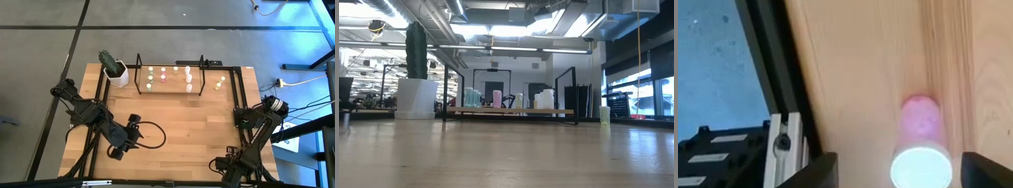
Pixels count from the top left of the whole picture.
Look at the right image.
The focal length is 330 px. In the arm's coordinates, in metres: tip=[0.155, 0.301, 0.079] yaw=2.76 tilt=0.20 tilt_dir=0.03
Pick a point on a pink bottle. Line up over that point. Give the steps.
Pink bottle: at (922, 146)
Spot straight below the gripper: (923, 71)
Offset right in the image ~ 0.004 m
Offset up in the image ~ -0.012 m
Image right, in the arm's axes = (cos(yaw), sin(yaw)) = (cos(2.76), sin(2.76)) = (-0.928, 0.372)
Image up, in the arm's axes = (-sin(yaw), cos(yaw)) = (-0.372, -0.928)
Move = offset right * image right + offset up * image up = 0.004 * (-0.928, 0.372) + (-0.012) * (-0.372, -0.928) = (0.001, 0.013) m
Target = tip + move = (0.155, 0.301) + (0.001, 0.013) = (0.156, 0.314) m
Length of the move = sqrt(0.001**2 + 0.013**2) = 0.013 m
Already lined up (within 0.02 m)? 0.013 < 0.02, so yes
